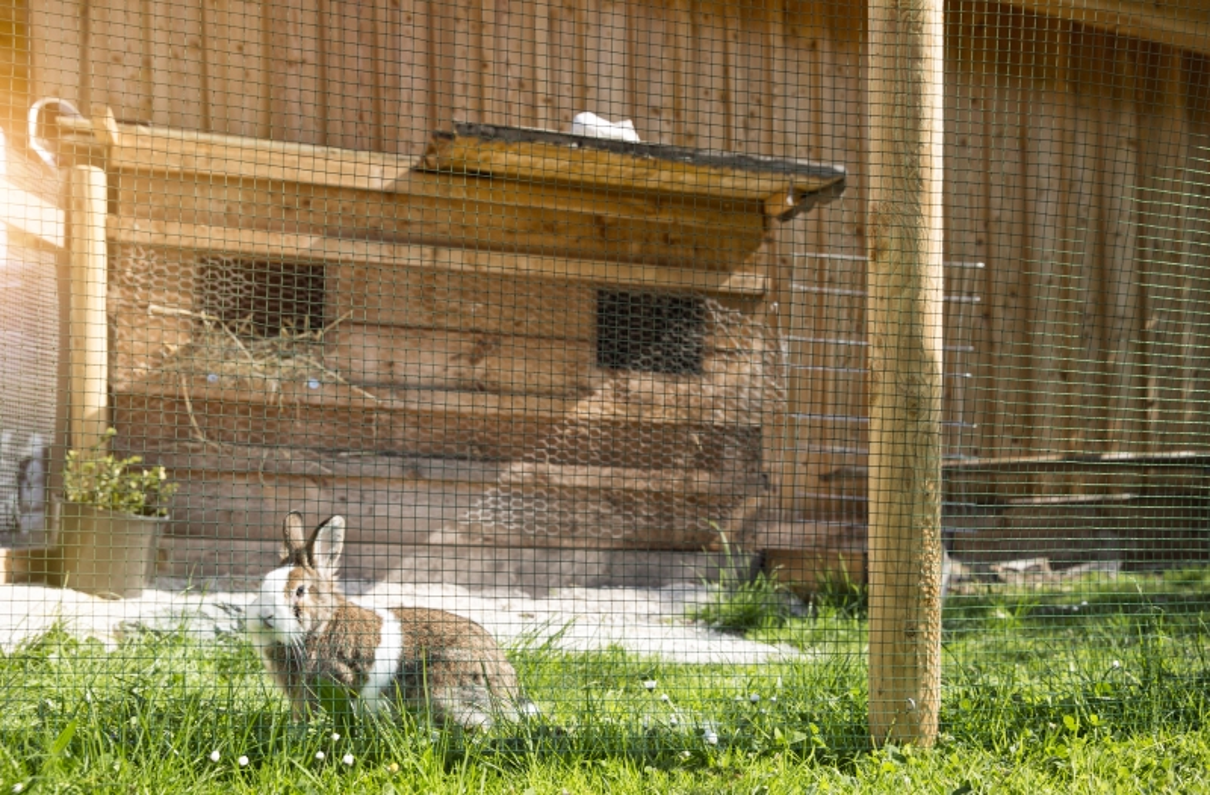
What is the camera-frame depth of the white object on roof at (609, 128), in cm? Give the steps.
Opposite edges: (571, 125), (638, 134)
Physical span across the view ~ 30.3 cm
Apparent span = sqrt((638 - 571)**2 + (134 - 125)**2) = 68 px
Focal length ~ 1010 px
Distance from the camera = focal length * physical span / apparent span = 1010 * 30.3 / 68 = 450.0 cm
